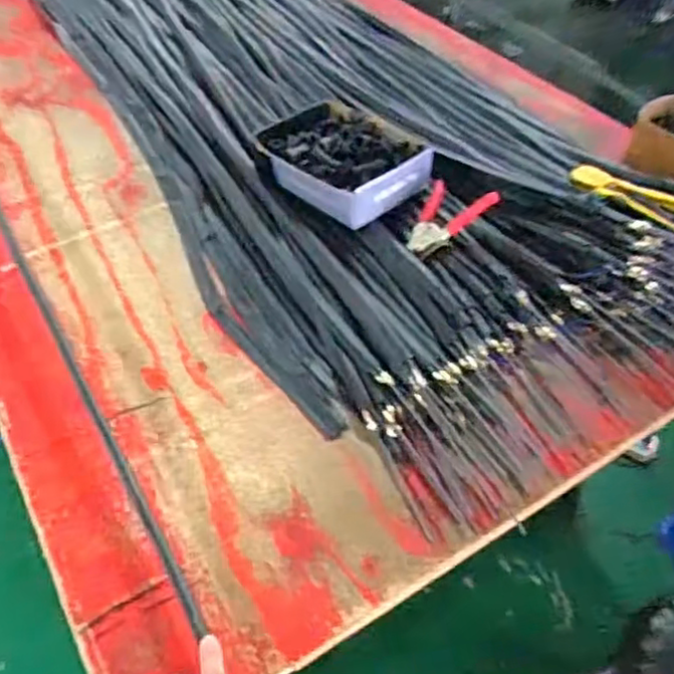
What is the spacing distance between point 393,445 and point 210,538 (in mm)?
242

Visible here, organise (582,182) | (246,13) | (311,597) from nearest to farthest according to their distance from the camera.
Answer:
(311,597)
(582,182)
(246,13)

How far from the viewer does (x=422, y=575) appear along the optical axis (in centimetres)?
72.7

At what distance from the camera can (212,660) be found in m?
0.616

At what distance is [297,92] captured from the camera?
1361mm

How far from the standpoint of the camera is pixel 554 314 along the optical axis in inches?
37.03

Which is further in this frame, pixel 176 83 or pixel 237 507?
pixel 176 83

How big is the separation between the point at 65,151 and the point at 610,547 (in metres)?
1.624

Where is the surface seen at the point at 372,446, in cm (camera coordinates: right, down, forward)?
(4.3, 13.5, 82.9)

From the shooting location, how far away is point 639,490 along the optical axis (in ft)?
5.667

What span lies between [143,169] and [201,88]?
0.989ft

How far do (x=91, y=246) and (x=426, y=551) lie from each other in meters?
0.722

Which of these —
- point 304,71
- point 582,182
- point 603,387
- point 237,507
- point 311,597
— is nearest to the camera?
point 311,597

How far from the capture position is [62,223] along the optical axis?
1136mm

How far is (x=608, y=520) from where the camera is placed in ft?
5.892

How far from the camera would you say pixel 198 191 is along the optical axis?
117.8 cm

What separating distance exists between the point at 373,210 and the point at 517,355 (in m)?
0.326

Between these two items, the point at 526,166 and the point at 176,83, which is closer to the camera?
the point at 526,166

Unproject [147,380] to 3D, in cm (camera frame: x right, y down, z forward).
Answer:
(-25.8, 5.9, 90.7)

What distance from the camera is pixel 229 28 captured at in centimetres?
158.2

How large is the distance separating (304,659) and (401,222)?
64.8cm

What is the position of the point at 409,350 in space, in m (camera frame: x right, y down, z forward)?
(0.093, 0.017, 0.864)

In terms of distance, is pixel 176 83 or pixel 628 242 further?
pixel 176 83
